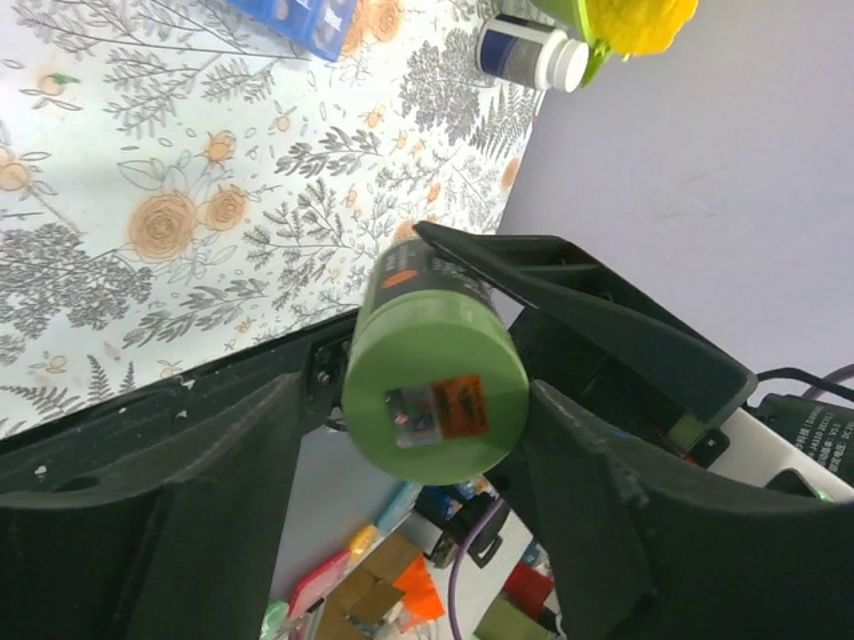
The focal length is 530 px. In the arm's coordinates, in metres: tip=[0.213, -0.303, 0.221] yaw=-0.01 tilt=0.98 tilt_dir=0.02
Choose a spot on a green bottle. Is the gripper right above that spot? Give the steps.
Green bottle: pixel (434, 400)
Where the gripper would land: (411, 388)
Offset right in the image ≈ -0.005 m (measured parallel to the ground, though from here the point appears right of the landing spot)
Offset up in the image ≈ 0.008 m (measured parallel to the ground, though from here the point appears below the landing spot)
Image right, in the arm's axes = (cos(yaw), sin(yaw)) = (cos(-0.01), sin(-0.01)) = (1.000, -0.010)
Image up, in the arm's axes = (-sin(yaw), cos(yaw)) = (0.010, 1.000)
Move = offset right × image right + offset up × image up = -0.005 × (1.000, -0.010) + 0.008 × (0.010, 1.000) = (-0.005, 0.008) m
Goal = tip + move = (0.213, -0.303) + (-0.005, 0.008) = (0.208, -0.295) m
Length of the move = √((-0.005)² + 0.008²) = 0.009 m
Lined up (within 0.02 m)? 0.009 < 0.02, so yes
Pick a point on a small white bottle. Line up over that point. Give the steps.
Small white bottle: pixel (531, 54)
Where the gripper would land: (411, 388)
Offset right in the image ≈ 0.360 m
Offset up in the image ≈ -0.052 m (measured parallel to the ground, though from here the point appears above the landing spot)
Image right, in the arm's axes = (cos(yaw), sin(yaw)) = (cos(-0.01), sin(-0.01)) = (1.000, -0.010)
Image up, in the arm's axes = (-sin(yaw), cos(yaw)) = (0.010, 1.000)
Move = offset right × image right + offset up × image up = 0.360 × (1.000, -0.010) + (-0.052) × (0.010, 1.000) = (0.359, -0.056) m
Goal = tip + move = (0.213, -0.303) + (0.359, -0.056) = (0.572, -0.359) m
Length of the move = √(0.359² + (-0.056)²) = 0.363 m
Lined up already (within 0.02 m)? 0.363 ≥ 0.02, so no
